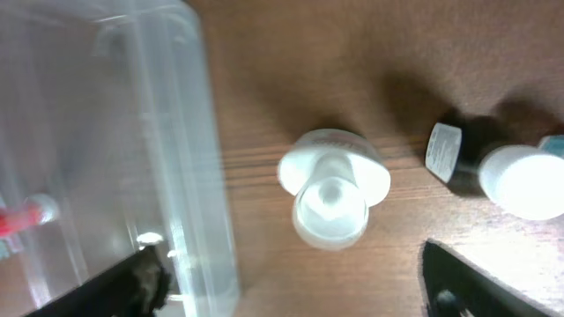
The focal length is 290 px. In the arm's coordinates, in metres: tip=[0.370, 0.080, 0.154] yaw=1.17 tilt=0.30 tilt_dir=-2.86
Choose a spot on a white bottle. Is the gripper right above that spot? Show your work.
White bottle: at (333, 174)
Where the gripper would land: (295, 219)
Offset right in the image ≈ 0.016 m
Offset up in the image ≈ 0.020 m
Image right, in the arm's axes = (cos(yaw), sin(yaw)) = (cos(1.17), sin(1.17)) = (0.390, 0.921)
Image up, in the arm's axes = (-sin(yaw), cos(yaw)) = (-0.921, 0.390)
Move = offset right · image right + offset up · image up = 0.016 · (0.390, 0.921) + 0.020 · (-0.921, 0.390) = (-0.012, 0.023) m
New position = tip + move = (0.370, 0.080) + (-0.012, 0.023) = (0.358, 0.103) m
Distance to move = √((-0.012)² + 0.023²) = 0.026 m
Lined up (within 0.02 m)? 0.026 ≥ 0.02, so no
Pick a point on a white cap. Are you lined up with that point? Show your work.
White cap: at (522, 171)
Where the gripper would land: (295, 219)
Offset right in the image ≈ 0.095 m
Offset up in the image ≈ 0.024 m
Image right, in the arm's axes = (cos(yaw), sin(yaw)) = (cos(1.17), sin(1.17)) = (0.390, 0.921)
Image up, in the arm's axes = (-sin(yaw), cos(yaw)) = (-0.921, 0.390)
Move = offset right · image right + offset up · image up = 0.095 · (0.390, 0.921) + 0.024 · (-0.921, 0.390) = (0.015, 0.097) m
New position = tip + move = (0.370, 0.080) + (0.015, 0.097) = (0.385, 0.177) m
Distance to move = √(0.015² + 0.097²) = 0.098 m
Lined up (within 0.02 m)? 0.098 ≥ 0.02, so no
